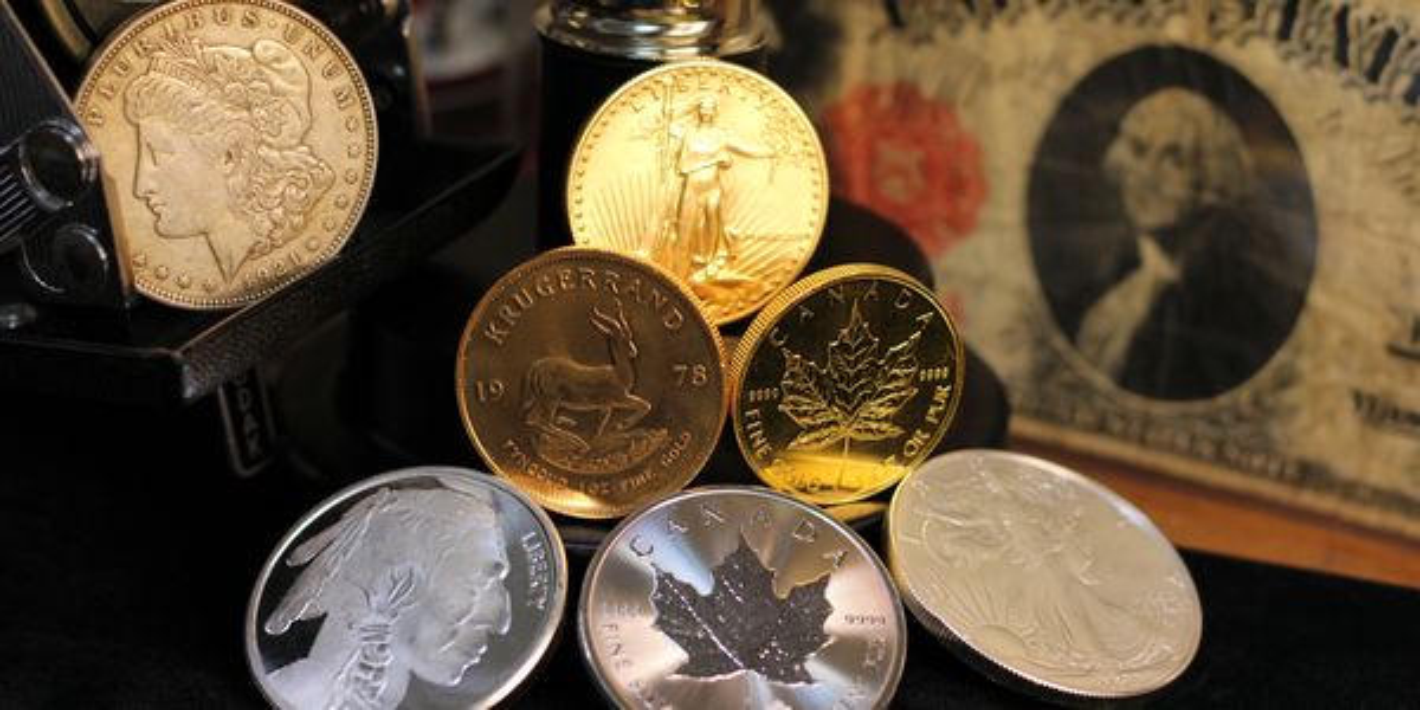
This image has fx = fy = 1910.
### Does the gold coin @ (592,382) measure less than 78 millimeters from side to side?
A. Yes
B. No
A. Yes

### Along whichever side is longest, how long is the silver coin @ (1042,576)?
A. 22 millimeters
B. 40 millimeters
B. 40 millimeters

